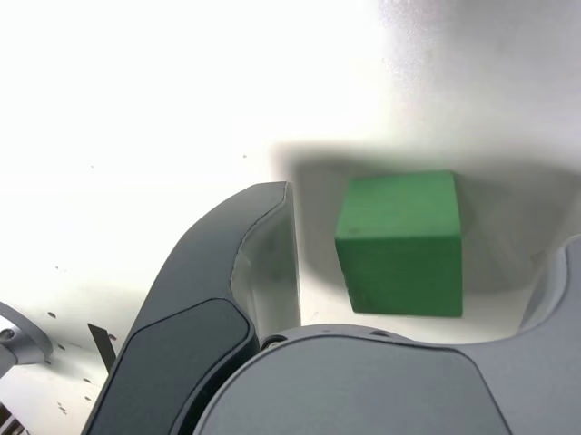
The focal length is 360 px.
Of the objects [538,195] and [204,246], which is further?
[538,195]

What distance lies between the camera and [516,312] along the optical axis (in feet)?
0.559

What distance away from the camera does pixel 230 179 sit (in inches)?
6.73

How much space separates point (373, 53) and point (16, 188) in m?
0.233

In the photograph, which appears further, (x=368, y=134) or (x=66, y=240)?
(x=66, y=240)

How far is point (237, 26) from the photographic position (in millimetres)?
127

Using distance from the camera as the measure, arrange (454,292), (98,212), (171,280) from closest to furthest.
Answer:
(171,280)
(454,292)
(98,212)

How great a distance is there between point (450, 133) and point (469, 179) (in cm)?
2.1

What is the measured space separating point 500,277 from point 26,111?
248 millimetres

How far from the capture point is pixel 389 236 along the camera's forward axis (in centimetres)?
11.0

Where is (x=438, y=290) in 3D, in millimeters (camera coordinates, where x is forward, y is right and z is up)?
(115, 49, -24)

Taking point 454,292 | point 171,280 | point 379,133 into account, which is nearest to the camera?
point 171,280

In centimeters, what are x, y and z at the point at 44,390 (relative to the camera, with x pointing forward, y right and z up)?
(49.4, -34.1, -24.3)

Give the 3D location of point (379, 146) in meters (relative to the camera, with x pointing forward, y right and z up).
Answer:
(0.139, 0.036, 0.028)

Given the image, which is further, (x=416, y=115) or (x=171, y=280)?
(x=416, y=115)

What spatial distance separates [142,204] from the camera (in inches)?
7.88

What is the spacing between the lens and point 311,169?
0.155 metres

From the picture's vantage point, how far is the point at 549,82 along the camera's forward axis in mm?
110

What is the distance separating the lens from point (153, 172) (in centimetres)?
18.2

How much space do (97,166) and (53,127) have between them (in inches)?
1.12

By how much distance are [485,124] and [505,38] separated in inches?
1.09

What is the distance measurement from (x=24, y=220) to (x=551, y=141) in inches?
11.96

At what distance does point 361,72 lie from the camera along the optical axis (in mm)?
124
